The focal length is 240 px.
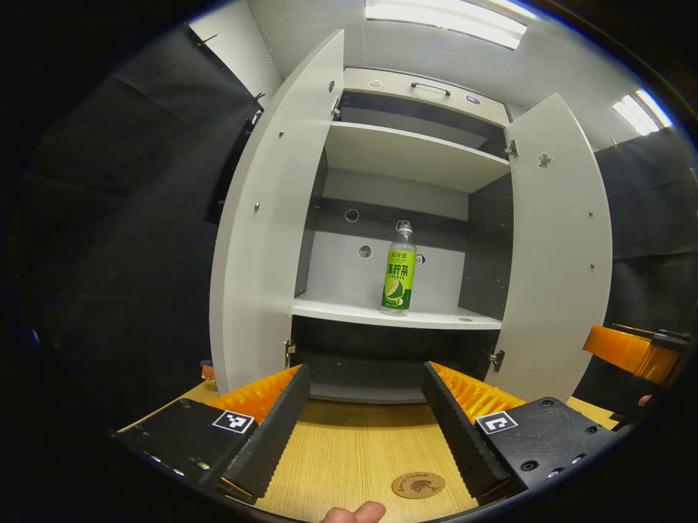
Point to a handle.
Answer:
(431, 88)

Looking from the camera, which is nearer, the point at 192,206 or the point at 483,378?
the point at 483,378

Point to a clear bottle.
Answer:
(399,271)

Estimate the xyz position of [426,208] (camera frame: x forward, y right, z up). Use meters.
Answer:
(0.685, 0.236, 0.187)

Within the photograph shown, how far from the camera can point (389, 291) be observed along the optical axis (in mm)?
459

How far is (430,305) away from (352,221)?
0.377 metres

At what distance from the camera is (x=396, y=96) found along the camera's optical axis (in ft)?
1.446

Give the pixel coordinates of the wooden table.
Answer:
(354,450)

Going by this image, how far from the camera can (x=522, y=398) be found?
0.936 feet

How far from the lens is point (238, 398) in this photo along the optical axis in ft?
0.310

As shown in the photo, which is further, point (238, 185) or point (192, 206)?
point (192, 206)

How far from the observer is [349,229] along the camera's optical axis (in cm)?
68.2

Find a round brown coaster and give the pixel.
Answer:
(417, 484)

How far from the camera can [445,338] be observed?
67.6 centimetres

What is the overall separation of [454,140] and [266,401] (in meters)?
0.799

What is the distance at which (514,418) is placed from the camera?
0.176 feet

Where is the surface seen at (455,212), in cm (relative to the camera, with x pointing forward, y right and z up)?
(68.8, 33.8, 18.2)

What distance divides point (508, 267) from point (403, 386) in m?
0.404

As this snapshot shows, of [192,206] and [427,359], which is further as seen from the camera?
[192,206]

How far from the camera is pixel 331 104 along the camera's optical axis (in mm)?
372

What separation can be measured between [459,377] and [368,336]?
23.07 inches
